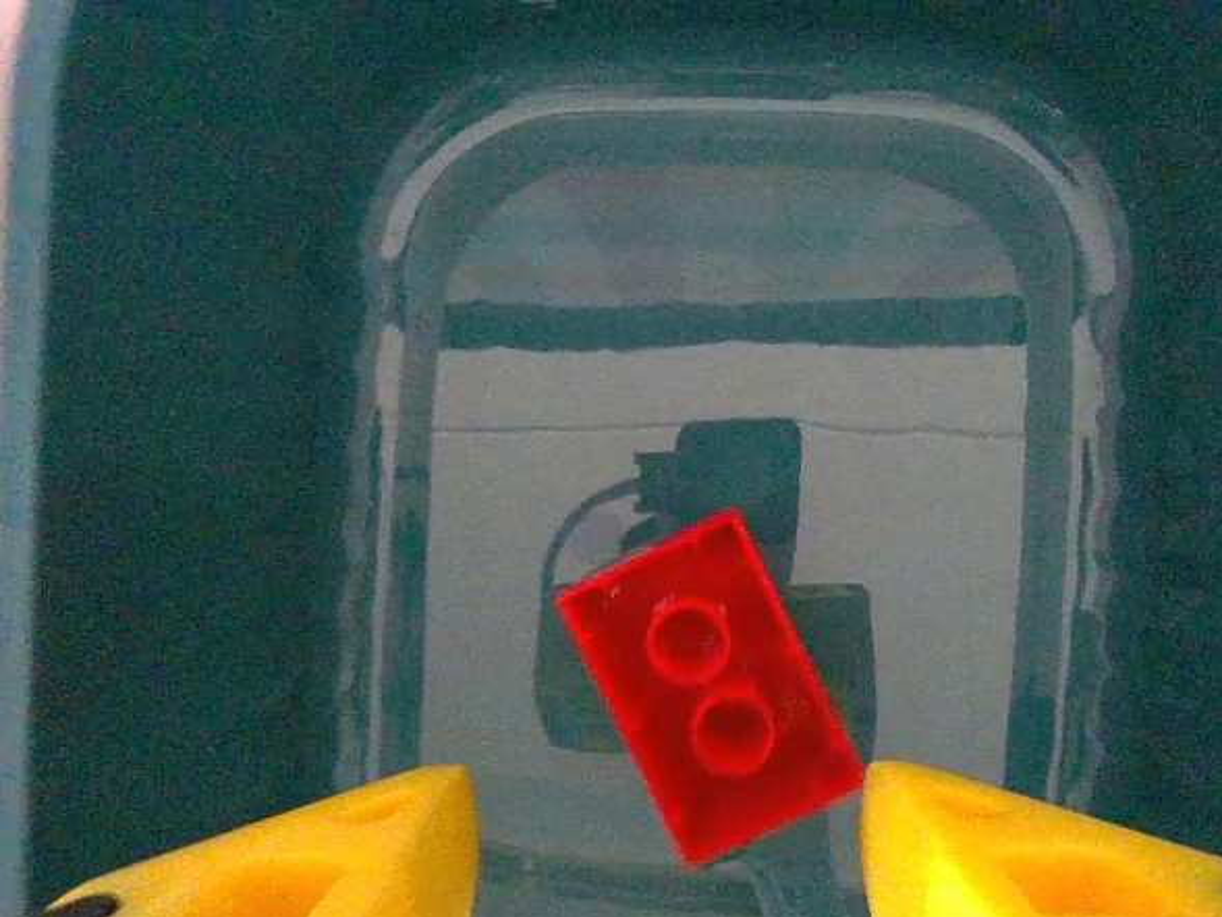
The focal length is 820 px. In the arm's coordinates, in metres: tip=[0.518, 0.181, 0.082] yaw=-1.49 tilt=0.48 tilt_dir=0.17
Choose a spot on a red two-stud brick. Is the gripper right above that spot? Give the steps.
Red two-stud brick: at (698, 662)
Going straight down, the gripper lands at: (676, 727)
Gap right in the picture: about 0.004 m
Gap up in the picture: about 0.011 m
Picture right, in the arm's axes = (cos(yaw), sin(yaw)) = (cos(-1.49), sin(-1.49)) = (0.081, -0.997)
Picture up, in the arm's axes = (-sin(yaw), cos(yaw)) = (0.997, 0.081)
Move = gap right * picture right + gap up * picture up = 0.004 * (0.081, -0.997) + 0.011 * (0.997, 0.081) = (0.011, -0.003) m
Goal = tip + move = (0.518, 0.181) + (0.011, -0.003) = (0.529, 0.178) m
Length of the move = sqrt(0.011^2 + (-0.003)^2) = 0.011 m
Lined up (within 0.02 m)? 0.011 < 0.02, so yes
